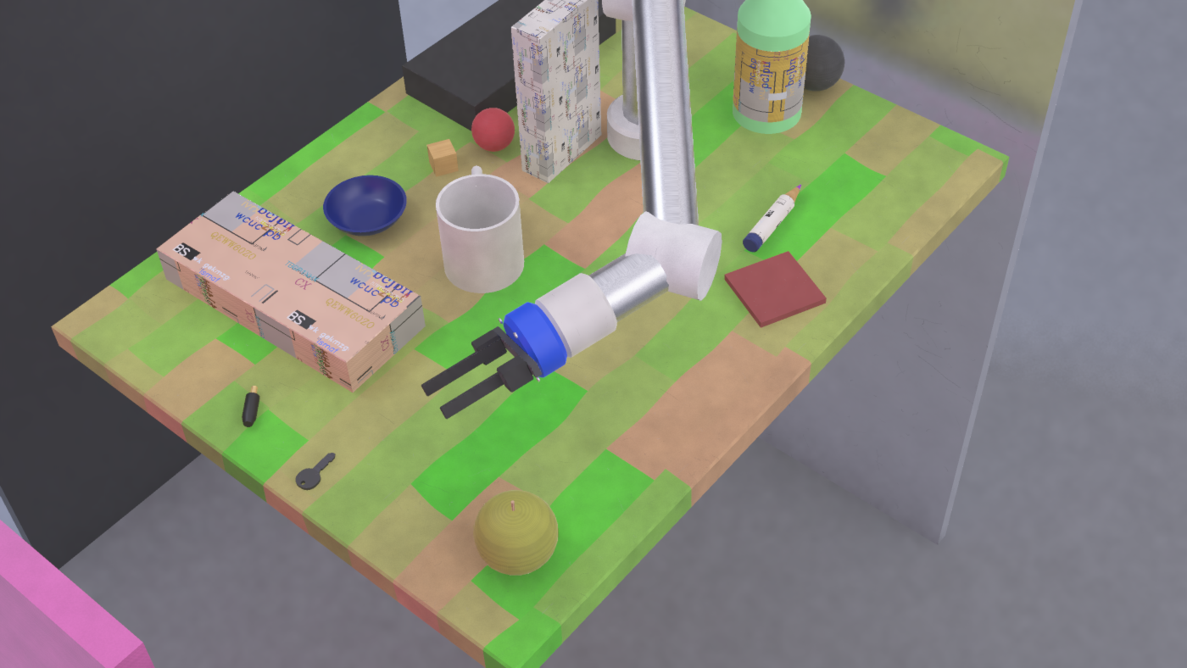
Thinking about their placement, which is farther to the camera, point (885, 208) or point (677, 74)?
point (885, 208)

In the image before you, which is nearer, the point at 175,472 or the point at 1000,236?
the point at 1000,236

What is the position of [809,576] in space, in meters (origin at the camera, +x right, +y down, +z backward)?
(0.285, 0.320, -2.028)

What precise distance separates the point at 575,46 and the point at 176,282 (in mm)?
427

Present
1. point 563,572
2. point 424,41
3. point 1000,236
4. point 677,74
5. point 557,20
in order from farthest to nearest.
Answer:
1. point 424,41
2. point 1000,236
3. point 557,20
4. point 677,74
5. point 563,572

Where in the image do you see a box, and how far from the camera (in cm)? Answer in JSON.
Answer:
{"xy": [292, 290], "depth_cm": 134.8}

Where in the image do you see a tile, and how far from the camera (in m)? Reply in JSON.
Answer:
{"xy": [775, 289], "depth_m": 1.383}

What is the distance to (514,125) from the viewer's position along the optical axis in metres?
1.516

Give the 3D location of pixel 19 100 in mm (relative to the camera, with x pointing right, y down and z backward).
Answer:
(-616, -251, -1647)

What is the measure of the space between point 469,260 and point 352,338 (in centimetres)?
13.2

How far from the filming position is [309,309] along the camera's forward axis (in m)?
1.332

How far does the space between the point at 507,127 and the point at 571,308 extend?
36.6cm

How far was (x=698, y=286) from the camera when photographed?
120.9 centimetres

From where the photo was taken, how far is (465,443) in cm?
128.1

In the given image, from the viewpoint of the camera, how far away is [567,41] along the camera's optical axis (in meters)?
1.406

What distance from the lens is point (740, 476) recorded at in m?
2.140

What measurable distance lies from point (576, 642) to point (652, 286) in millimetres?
876

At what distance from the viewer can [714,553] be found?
6.742ft

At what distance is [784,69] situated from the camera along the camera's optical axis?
4.848ft
